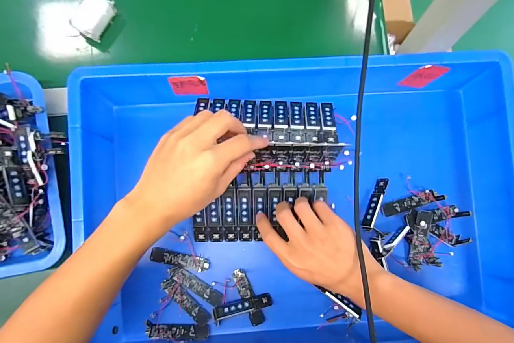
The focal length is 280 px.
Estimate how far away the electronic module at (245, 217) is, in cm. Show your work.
Edge pixels: (243, 185), (245, 241)
Real size ~ 7.6 cm
Size in the image = sqrt((245 - 243)**2 + (241 - 185)**2) = 56 px
Distance from the camera = focal length * real size / size in the image = 280 * 7.6 / 56 = 38.0 cm
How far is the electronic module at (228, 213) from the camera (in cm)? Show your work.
Edge pixels: (228, 187), (231, 241)
Real size ~ 7.3 cm
Size in the image = sqrt((231 - 228)**2 + (241 - 187)**2) = 54 px
Distance from the camera = focal length * real size / size in the image = 280 * 7.3 / 54 = 37.9 cm
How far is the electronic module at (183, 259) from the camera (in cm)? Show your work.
Edge pixels: (150, 253), (209, 266)
Real size ~ 8.4 cm
Size in the image = sqrt((209 - 150)**2 + (266 - 253)**2) = 60 px
Distance from the camera = focal length * real size / size in the image = 280 * 8.4 / 60 = 39.2 cm
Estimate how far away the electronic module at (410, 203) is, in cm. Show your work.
Edge pixels: (383, 214), (444, 194)
Real size ~ 9.2 cm
Size in the image = sqrt((444 - 383)**2 + (214 - 194)**2) = 64 px
Distance from the camera = focal length * real size / size in the image = 280 * 9.2 / 64 = 40.2 cm
